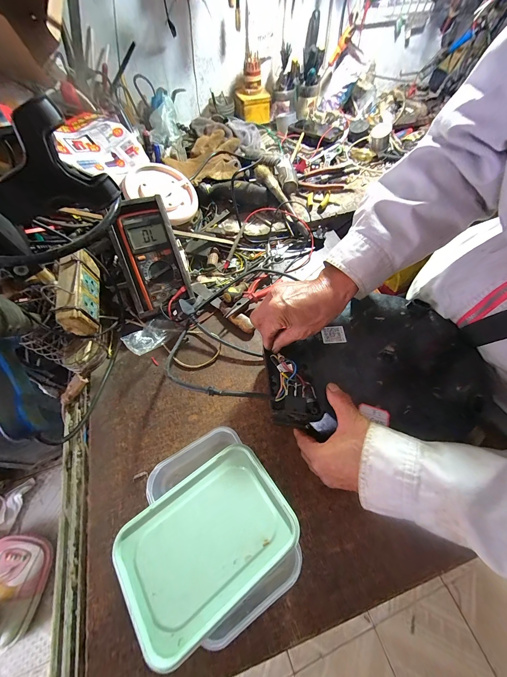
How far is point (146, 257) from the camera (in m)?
0.436
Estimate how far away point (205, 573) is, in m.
0.262
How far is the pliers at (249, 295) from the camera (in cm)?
50.5
